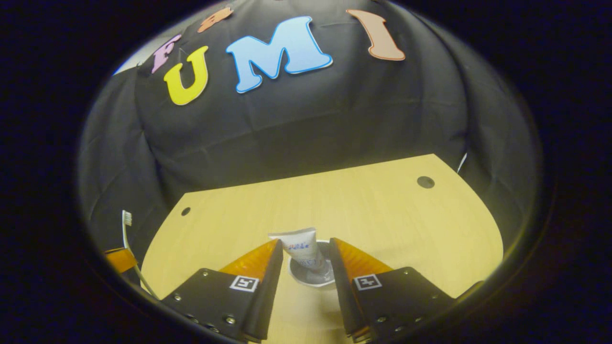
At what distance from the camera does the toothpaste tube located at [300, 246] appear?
13.7 centimeters
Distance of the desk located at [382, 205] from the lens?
33.4 centimeters
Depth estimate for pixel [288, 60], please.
37.6 centimeters
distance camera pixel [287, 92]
45.7 centimeters
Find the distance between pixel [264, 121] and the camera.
52.7 centimeters
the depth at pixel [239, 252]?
29.9 centimeters
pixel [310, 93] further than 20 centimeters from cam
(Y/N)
Y
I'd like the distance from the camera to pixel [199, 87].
44.7 centimeters
